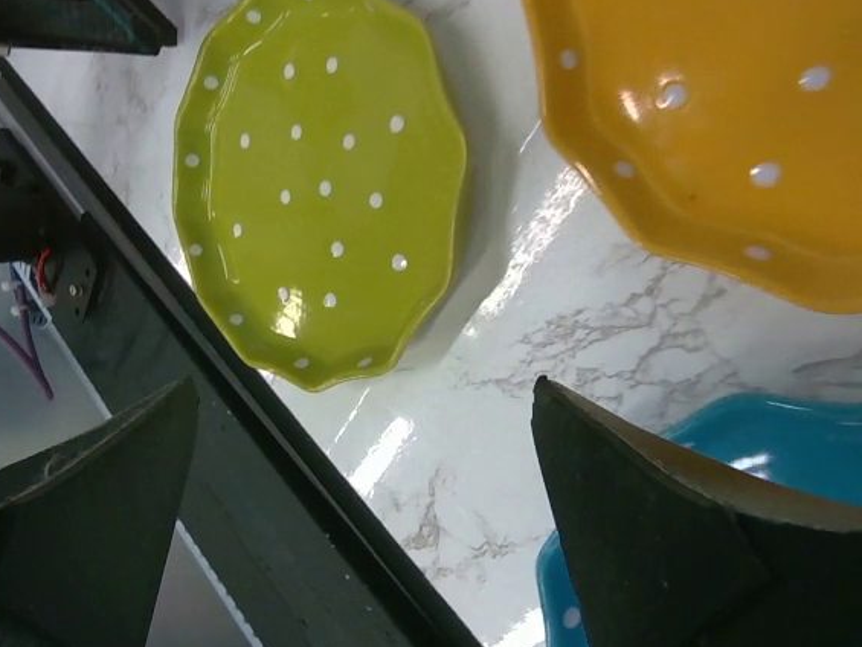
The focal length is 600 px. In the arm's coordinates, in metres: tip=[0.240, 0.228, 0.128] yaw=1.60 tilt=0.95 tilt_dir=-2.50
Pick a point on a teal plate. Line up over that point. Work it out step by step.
Teal plate: pixel (801, 434)
Where the gripper would land: (547, 331)
Offset right in the image ~ 0.086 m
Offset up in the image ~ -0.021 m
Image right, in the arm's axes = (cos(yaw), sin(yaw)) = (cos(1.60), sin(1.60)) = (-0.029, 1.000)
Image up, in the arm's axes = (-sin(yaw), cos(yaw)) = (-1.000, -0.029)
Move = offset right * image right + offset up * image up = 0.086 * (-0.029, 1.000) + (-0.021) * (-1.000, -0.029) = (0.019, 0.087) m
Target = tip + move = (0.240, 0.228) + (0.019, 0.087) = (0.259, 0.315) m
Length of the move = sqrt(0.019**2 + 0.087**2) = 0.089 m
Lined up before the move (within 0.02 m)? 0.089 >= 0.02, so no
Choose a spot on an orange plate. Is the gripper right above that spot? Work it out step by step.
Orange plate: pixel (710, 98)
Where the gripper would land: (547, 331)
Offset right in the image ~ 0.055 m
Offset up in the image ~ 0.080 m
Image right, in the arm's axes = (cos(yaw), sin(yaw)) = (cos(1.60), sin(1.60)) = (-0.029, 1.000)
Image up, in the arm's axes = (-sin(yaw), cos(yaw)) = (-1.000, -0.029)
Move = offset right * image right + offset up * image up = 0.055 * (-0.029, 1.000) + 0.080 * (-1.000, -0.029) = (-0.082, 0.053) m
Target = tip + move = (0.240, 0.228) + (-0.082, 0.053) = (0.158, 0.281) m
Length of the move = sqrt((-0.082)**2 + 0.053**2) = 0.098 m
Lined up (within 0.02 m)? 0.098 >= 0.02, so no
